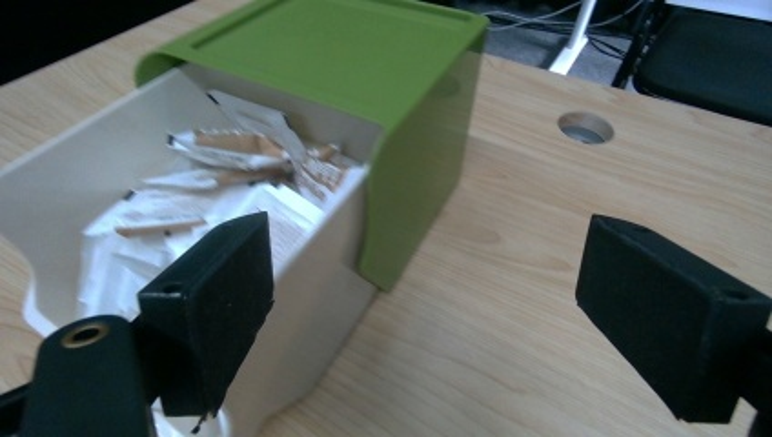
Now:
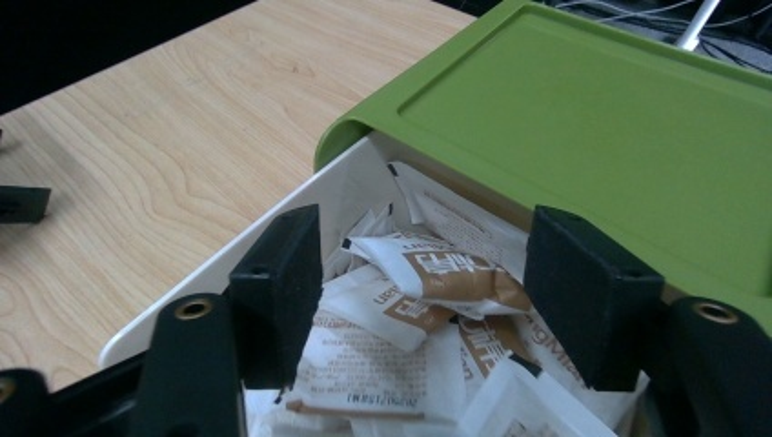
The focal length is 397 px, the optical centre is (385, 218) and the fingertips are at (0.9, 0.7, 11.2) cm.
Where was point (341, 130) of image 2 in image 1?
[152, 61]
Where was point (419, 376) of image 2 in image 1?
[209, 204]
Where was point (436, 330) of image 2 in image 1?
[231, 184]
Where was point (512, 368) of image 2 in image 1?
[263, 187]
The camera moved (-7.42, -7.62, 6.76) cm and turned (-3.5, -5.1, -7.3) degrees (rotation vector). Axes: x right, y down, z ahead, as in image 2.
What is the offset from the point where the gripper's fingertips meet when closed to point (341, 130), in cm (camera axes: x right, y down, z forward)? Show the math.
Match in image 1: (152, 61)
Lens distortion: small
With the camera's turn undone = (152, 61) rotated by (3.5, 5.1, 7.3) degrees = (214, 14)
Parallax in x = 214 - 341 = -127 px
Pixels from centre = 214 - 385 = -171 px
Depth = (focal length · move right - pixels from centre · move ahead) / parallax = (397 · (-7.42) - (-171) · 6.76) / (-127) = (-2945.74 - (-1155.96)) / (-127) = -1789.78 / (-127) = 14.1 cm
Right of the camera = (x - centre x) · depth / focal length = (341 - 385) · 14.1 / 397 = -1.6 cm
Down from the camera = (y - centre y) · depth / focal length = (130 - 218) · 14.1 / 397 = -3.1 cm
Offset = (right, down, depth) - fingertips = (-1.6, -3.1, 14.1) - (0.9, 0.7, 11.2) = (-2.5, -3.8, 2.9) cm
Between the fingers? no
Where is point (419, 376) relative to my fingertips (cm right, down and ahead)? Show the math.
Match in image 1: (209, 204)
Lens distortion: small
With the camera's turn undone = (209, 204) rotated by (3.5, 5.1, 7.3) degrees = (253, 161)
Parallax in y = 161 - 376 = -215 px
Pixels from centre = 161 - 218 = -57 px
Depth = (focal length · move down - pixels from centre · move ahead) / parallax = (397 · (-7.62) - (-57) · 6.76) / (-215) = (-3025.14 - (-385.32)) / (-215) = -2639.82 / (-215) = 12.3 cm
Right of the camera = (x - centre x) · depth / focal length = (419 - 385) · 12.3 / 397 = 1.1 cm
Down from the camera = (y - centre y) · depth / focal length = (376 - 218) · 12.3 / 397 = 4.9 cm
Offset = (right, down, depth) - fingertips = (1.1, 4.9, 12.3) - (0.9, 0.7, 11.2) = (0.2, 4.2, 1.1) cm
Between the fingers? no
